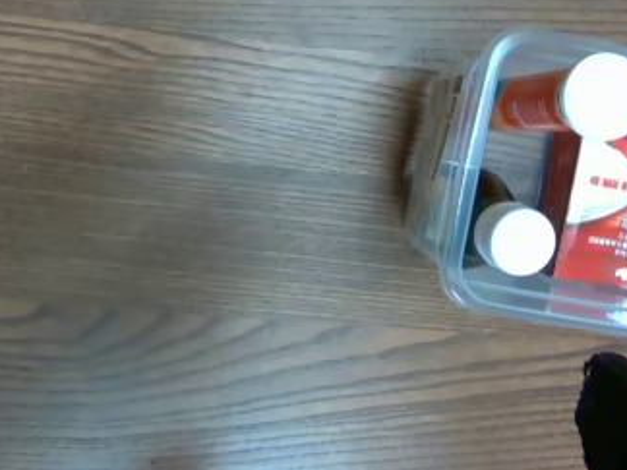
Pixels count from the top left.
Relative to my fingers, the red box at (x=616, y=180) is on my right.
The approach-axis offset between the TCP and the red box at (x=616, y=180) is 24cm.
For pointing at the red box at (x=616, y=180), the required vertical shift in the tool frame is down.
